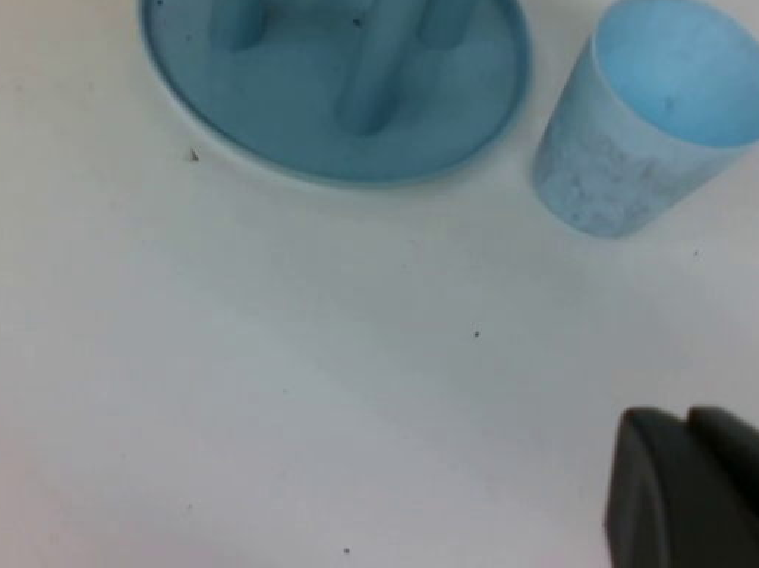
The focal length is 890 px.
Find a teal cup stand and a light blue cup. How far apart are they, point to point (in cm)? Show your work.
Teal cup stand: pixel (302, 32), depth ≈ 42.6 cm
Light blue cup: pixel (673, 92), depth ≈ 39.0 cm
Offset across the image ≈ 16.6 cm
Depth offset = 42.6 − 39.0 = 3.6 cm
Distance = √(offset across the image² + depth offset²) = √(16.6² + 3.6²) = 17.0 cm
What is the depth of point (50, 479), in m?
0.306
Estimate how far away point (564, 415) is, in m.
0.358
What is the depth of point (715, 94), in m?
0.375
